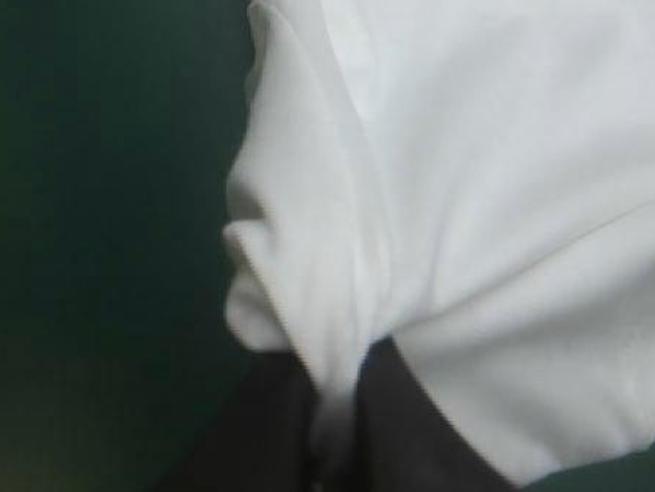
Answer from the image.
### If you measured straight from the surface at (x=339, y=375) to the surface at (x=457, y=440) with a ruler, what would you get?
0.026 meters.

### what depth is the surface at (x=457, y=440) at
0.084 meters.

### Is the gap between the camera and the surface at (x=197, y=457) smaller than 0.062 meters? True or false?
False.

